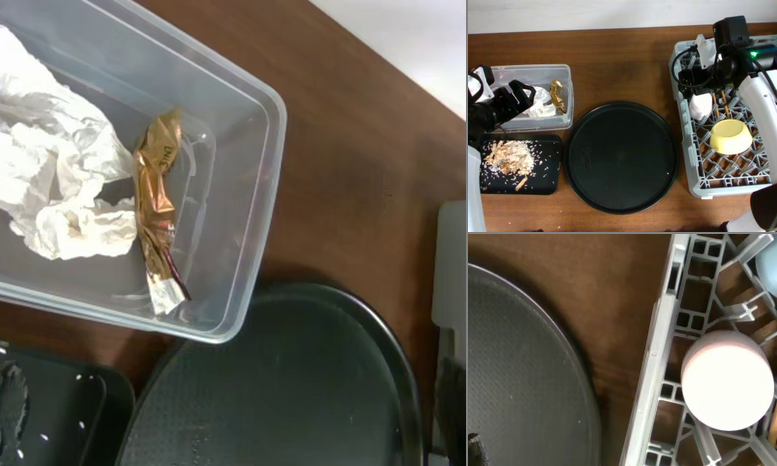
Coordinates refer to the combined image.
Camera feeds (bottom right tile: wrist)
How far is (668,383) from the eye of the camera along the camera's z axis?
29.0 cm

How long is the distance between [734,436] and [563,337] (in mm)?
186

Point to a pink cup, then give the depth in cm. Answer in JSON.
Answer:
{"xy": [726, 381], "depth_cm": 19.7}

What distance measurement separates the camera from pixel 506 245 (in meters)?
0.323

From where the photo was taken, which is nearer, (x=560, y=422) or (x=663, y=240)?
(x=663, y=240)

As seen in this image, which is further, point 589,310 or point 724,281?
point 589,310

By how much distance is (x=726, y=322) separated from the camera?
285mm

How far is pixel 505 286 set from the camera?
307mm

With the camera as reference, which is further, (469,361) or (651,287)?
(469,361)

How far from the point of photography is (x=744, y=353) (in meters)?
0.194

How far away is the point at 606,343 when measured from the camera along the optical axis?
0.317 m

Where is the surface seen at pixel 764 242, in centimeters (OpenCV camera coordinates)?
(10.0, -7.5, 21.2)

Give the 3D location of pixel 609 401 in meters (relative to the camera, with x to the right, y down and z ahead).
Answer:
(-0.013, 0.051, 0.320)

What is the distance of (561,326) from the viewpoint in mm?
308

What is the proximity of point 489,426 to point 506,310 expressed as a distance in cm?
12.3

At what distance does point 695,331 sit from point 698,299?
3.0 cm

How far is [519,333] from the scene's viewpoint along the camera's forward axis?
0.322 m

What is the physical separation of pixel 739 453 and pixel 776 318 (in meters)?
0.132
